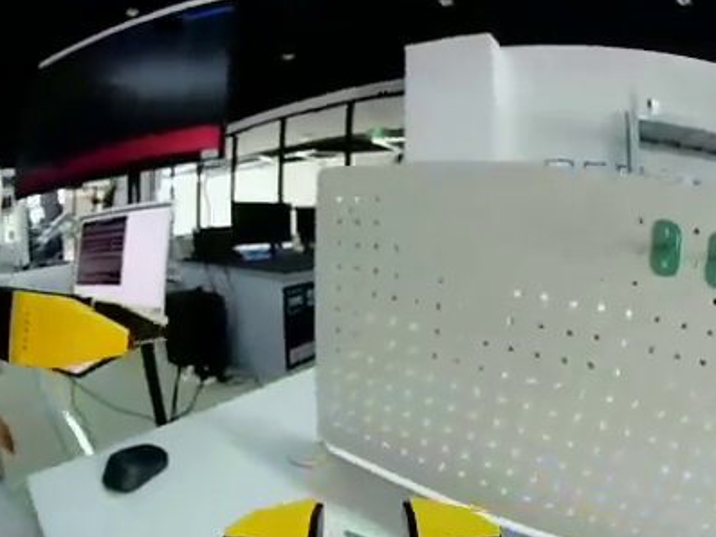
> Estimate depth: the point at 552,361. Tell me briefly.
The point at 552,361 sits about 11.7in away.
> quick q: the point at 379,503 farther from cam than the point at 109,395? Reply YES or NO.
NO
> Estimate the distance between the camera and the point at 114,411. Tell me briefly.
It's roughly 76.2in from the lens.
> For this photo, is the point at 183,195 or the point at 424,462 closer to the camera? Tell me briefly.
The point at 424,462 is nearer the lens.
> please estimate depth for the point at 165,465
Tell me briefly.
Approximately 16.0in.
